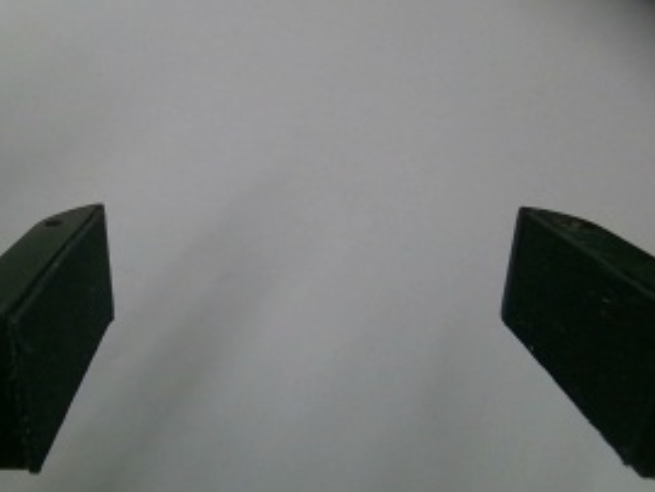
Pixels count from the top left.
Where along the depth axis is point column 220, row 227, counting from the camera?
About 17.0 cm.

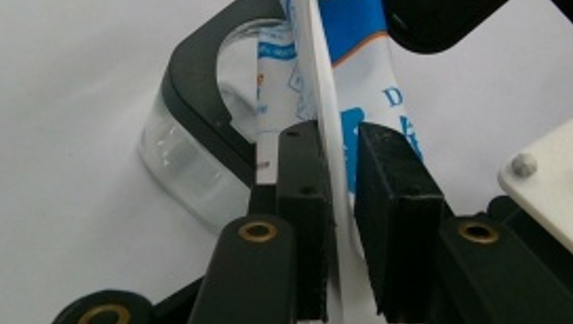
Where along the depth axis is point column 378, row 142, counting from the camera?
About 9.6 cm.

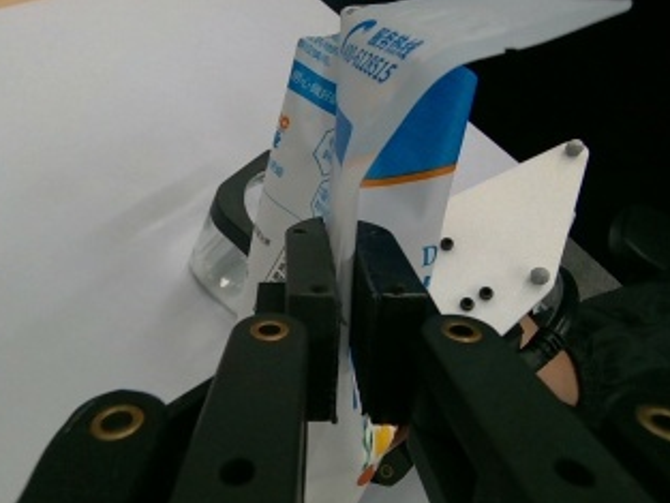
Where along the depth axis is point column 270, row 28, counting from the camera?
About 49.7 cm.

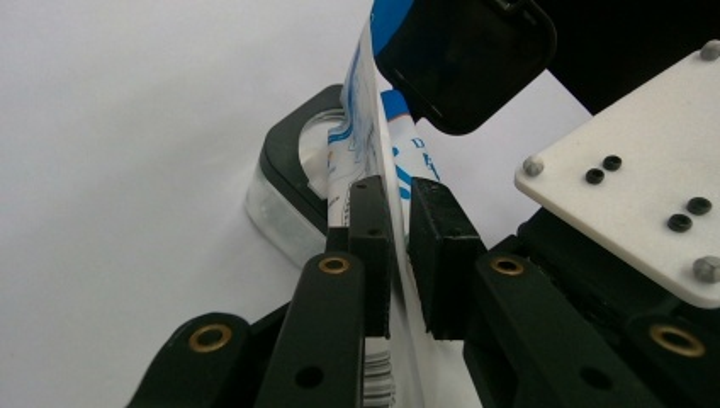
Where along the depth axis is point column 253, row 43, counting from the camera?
About 29.2 cm.

